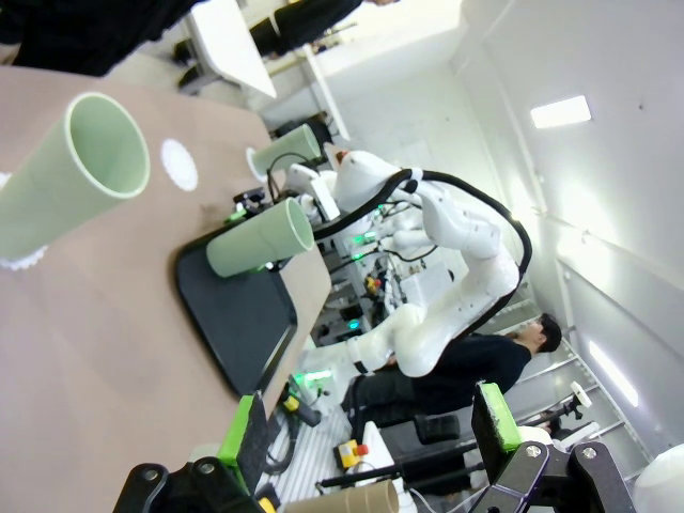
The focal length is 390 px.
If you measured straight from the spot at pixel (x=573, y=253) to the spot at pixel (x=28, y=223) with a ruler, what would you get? ~4.49 m
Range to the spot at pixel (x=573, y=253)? ~3.70 m
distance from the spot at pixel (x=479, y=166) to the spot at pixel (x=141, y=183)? ~5.29 m
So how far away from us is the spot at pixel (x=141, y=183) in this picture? ~0.26 m
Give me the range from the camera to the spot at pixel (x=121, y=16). ~0.51 m
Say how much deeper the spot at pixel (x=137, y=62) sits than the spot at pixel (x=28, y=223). ~1.79 m
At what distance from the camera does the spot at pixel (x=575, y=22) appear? ~2.15 m
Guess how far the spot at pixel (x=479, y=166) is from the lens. ~4.94 m
